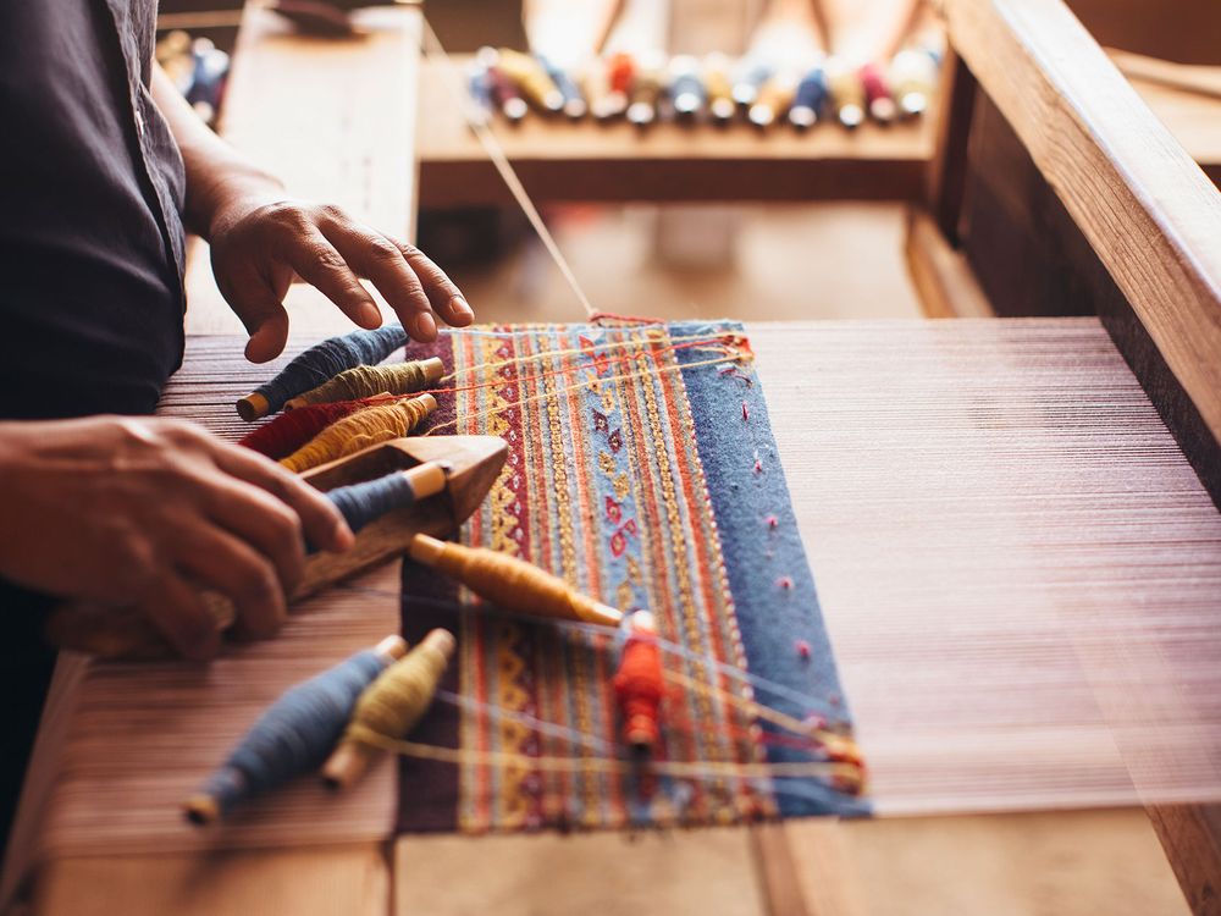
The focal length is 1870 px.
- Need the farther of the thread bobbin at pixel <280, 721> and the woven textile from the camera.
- the woven textile
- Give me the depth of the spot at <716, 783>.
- 96.1 centimeters
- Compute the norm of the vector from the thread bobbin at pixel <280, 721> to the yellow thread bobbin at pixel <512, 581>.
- 15.3 centimeters
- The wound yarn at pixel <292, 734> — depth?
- 93.6 centimeters
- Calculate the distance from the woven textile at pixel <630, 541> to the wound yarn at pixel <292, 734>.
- 24.9 centimeters
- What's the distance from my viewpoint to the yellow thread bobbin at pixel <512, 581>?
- 102.1 centimeters
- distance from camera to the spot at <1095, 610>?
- 107.4 centimeters
